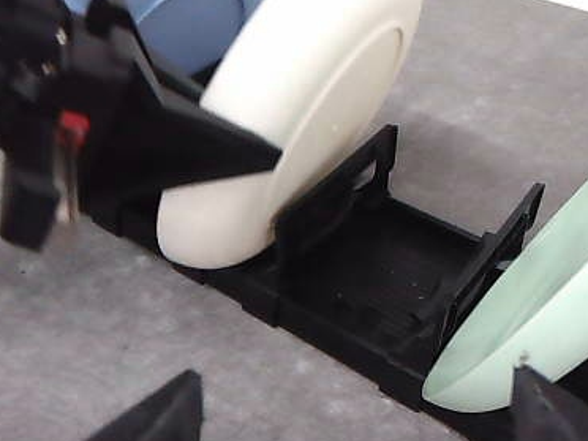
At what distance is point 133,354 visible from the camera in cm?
38.6

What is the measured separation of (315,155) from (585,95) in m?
0.32

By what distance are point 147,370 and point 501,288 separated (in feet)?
0.64

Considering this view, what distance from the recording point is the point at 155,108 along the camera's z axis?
27.8cm

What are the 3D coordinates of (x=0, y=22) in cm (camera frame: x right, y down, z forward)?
(-9.8, -6.7, 25.2)

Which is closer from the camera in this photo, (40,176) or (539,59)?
(40,176)

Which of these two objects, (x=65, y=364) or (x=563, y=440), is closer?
(x=563, y=440)

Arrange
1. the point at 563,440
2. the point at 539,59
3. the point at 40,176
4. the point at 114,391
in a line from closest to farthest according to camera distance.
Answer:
the point at 563,440, the point at 40,176, the point at 114,391, the point at 539,59

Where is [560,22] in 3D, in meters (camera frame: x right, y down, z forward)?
(0.249, -0.185, 0.652)

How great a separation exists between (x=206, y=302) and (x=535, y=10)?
0.46 metres

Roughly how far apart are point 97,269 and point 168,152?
166 mm

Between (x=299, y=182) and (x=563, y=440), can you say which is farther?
(x=299, y=182)

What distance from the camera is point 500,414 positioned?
0.32m

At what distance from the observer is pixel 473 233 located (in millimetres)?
448

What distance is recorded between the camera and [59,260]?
0.44 m

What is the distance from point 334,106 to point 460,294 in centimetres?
10.4

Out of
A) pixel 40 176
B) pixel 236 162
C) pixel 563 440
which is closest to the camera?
pixel 563 440

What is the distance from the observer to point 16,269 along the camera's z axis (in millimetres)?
436

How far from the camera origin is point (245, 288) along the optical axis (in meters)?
0.40

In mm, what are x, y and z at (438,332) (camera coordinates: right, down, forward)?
(68, 53, 331)

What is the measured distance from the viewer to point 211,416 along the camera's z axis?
35.6cm

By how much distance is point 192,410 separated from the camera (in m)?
0.12

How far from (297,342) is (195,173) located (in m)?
0.13
